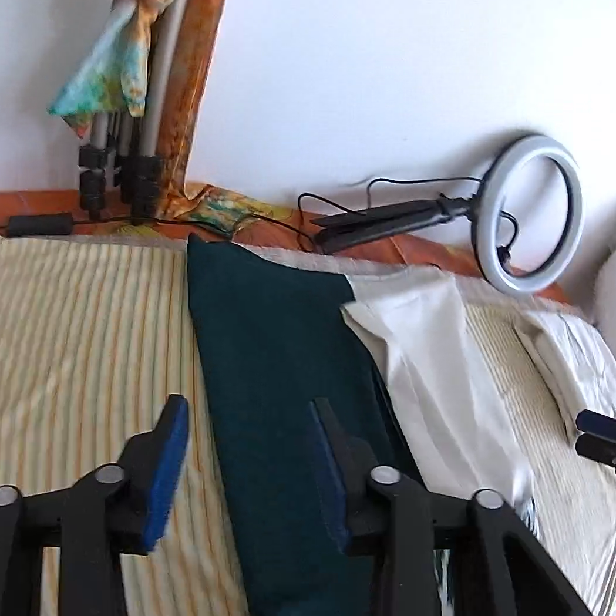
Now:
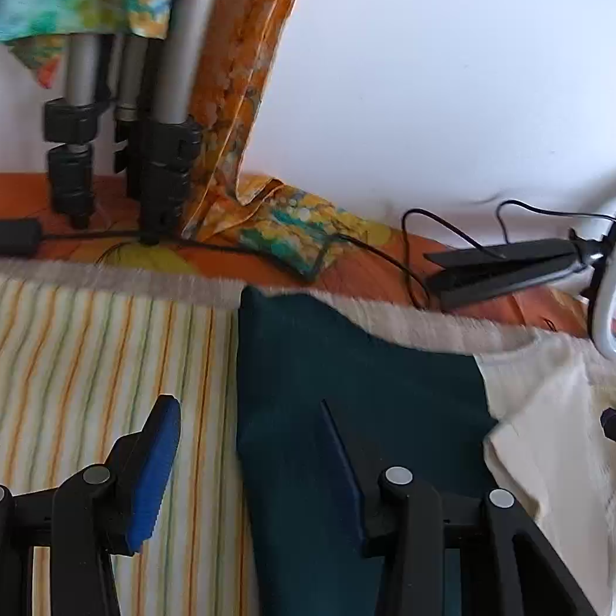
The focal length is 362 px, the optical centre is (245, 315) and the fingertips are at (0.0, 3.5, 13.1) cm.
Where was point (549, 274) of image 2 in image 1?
[408, 225]
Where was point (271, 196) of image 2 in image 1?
[207, 194]
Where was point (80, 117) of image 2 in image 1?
[101, 154]
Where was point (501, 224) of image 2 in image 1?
[368, 195]
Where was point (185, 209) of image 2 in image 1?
[156, 202]
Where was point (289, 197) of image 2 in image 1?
[218, 194]
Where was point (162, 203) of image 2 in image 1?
[144, 199]
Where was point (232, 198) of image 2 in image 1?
[183, 195]
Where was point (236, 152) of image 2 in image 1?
[182, 169]
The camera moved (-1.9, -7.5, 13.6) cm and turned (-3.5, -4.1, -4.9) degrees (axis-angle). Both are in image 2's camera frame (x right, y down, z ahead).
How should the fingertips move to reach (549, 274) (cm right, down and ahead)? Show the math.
Same point in image 1: (408, 225)
Lens distortion: too large to triangulate
Estimated depth ≈ 20.8 cm
Right of the camera ≈ 23.9 cm
Down from the camera ≈ -3.2 cm
Offset = (right, down, depth) - fingertips = (23.9, -3.2, 20.8) - (0.0, 3.5, 13.1) = (23.9, -6.7, 7.7) cm
If I closed now, would that point be between the fingertips? no
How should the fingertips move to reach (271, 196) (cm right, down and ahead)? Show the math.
Same point in image 1: (207, 194)
Lens distortion: too large to triangulate
Estimated depth ≈ 21.5 cm
Right of the camera ≈ 1.6 cm
Down from the camera ≈ -7.4 cm
Offset = (right, down, depth) - fingertips = (1.6, -7.4, 21.5) - (0.0, 3.5, 13.1) = (1.6, -10.9, 8.4) cm
If I closed now, would that point be between the fingertips? no
